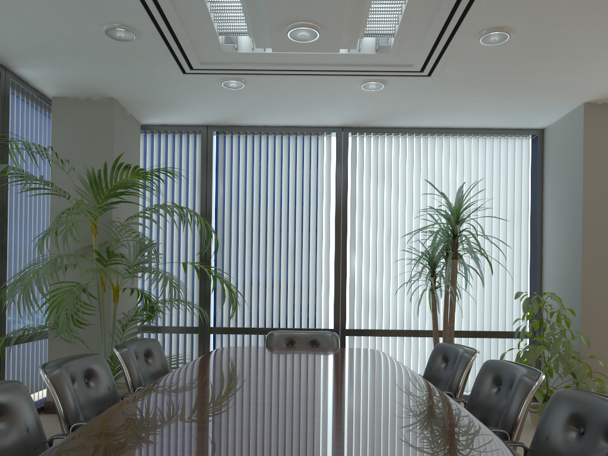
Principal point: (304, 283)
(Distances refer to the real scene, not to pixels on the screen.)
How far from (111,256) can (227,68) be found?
1.80 m

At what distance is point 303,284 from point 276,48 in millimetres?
2922

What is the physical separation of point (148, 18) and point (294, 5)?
112cm

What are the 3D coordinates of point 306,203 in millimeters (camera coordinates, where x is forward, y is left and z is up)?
(5962, -24, 908)

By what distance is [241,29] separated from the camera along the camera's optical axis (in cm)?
371

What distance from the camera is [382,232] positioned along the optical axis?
5.94 m

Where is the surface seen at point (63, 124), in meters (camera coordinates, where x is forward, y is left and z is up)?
(5.03, 2.31, 1.52)

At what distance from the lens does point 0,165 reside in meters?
3.60

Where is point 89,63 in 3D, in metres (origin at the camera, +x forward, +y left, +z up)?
(4.25, 1.74, 1.79)

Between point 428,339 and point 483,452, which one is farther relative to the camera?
point 428,339

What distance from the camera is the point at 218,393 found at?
244 cm

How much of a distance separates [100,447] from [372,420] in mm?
963

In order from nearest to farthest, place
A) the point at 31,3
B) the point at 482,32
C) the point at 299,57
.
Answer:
1. the point at 31,3
2. the point at 482,32
3. the point at 299,57

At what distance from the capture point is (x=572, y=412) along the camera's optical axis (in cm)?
201

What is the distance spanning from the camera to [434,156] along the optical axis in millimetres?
5931

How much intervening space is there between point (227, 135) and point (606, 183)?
396 centimetres

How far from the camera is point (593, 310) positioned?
498 centimetres

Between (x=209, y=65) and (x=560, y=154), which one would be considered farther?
(x=560, y=154)

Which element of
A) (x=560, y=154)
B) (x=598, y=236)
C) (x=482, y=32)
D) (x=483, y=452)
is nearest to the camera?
(x=483, y=452)

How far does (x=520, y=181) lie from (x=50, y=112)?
5093mm

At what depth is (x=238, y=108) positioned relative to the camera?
5289 mm

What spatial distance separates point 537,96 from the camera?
15.9 feet

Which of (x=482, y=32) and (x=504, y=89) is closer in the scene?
(x=482, y=32)
